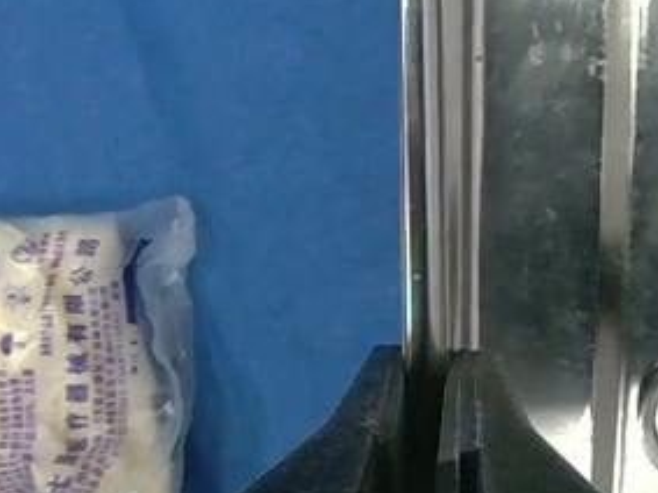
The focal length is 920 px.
What's the straight distance from point (x=296, y=36) over to point (x=149, y=143)?
A. 76mm
B. 41mm
B.
Find the distance between point (x=180, y=424) and point (x=70, y=461).
A. 35mm
B. 22mm
B.
What depth does the camera see point (x=180, y=424) at?
A. 938mm
B. 433mm
C. 2029mm
D. 200mm
D.
From where the camera is, is point (x=70, y=482) the more distant one compared to point (x=561, y=468)?
A. No
B. Yes
B.
Estimate depth: point (x=296, y=36).
A. 377mm
B. 190mm
B.
How far back from the lens is point (x=70, y=461)?
A. 111mm
B. 191mm
B.
Point (x=5, y=291) is how far from the camera?
A. 131mm
B. 194mm
B.
Checking: how far is point (x=149, y=143) from my camera right now?
A. 341mm
B. 566mm
C. 205mm
C.
